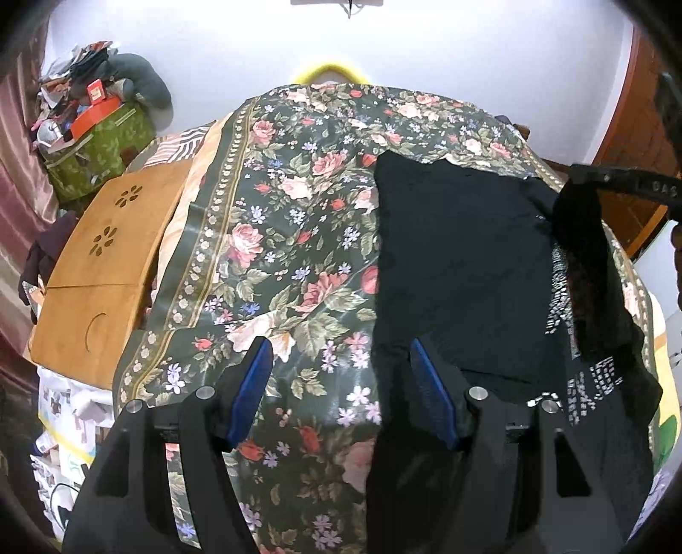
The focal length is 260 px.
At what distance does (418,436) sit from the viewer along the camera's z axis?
128 mm

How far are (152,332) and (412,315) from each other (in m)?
0.257

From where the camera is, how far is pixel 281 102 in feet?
1.501

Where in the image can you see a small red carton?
(96, 92)

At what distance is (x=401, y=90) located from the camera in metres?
0.538

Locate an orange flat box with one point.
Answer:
[96, 115]

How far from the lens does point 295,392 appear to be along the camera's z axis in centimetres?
17.3

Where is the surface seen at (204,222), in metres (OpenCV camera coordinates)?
(-0.182, -0.069, 0.309)

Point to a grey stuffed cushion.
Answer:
[147, 83]

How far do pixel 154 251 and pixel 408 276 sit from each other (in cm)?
38.3

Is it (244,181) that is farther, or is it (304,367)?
(244,181)

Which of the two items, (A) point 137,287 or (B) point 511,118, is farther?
(B) point 511,118

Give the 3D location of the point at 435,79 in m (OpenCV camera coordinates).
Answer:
(0.493, -1.035, 1.036)

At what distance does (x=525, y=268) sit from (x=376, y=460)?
0.616 ft

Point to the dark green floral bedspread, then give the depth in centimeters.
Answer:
[290, 222], 37.3 centimeters

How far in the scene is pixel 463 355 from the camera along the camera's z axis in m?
0.150

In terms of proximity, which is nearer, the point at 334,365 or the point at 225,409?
the point at 225,409

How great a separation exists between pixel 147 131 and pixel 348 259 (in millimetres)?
1481

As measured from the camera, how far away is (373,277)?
0.216 meters

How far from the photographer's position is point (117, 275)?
308mm

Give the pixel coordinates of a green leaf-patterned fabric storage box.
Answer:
(102, 145)

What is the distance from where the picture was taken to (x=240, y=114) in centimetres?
45.1
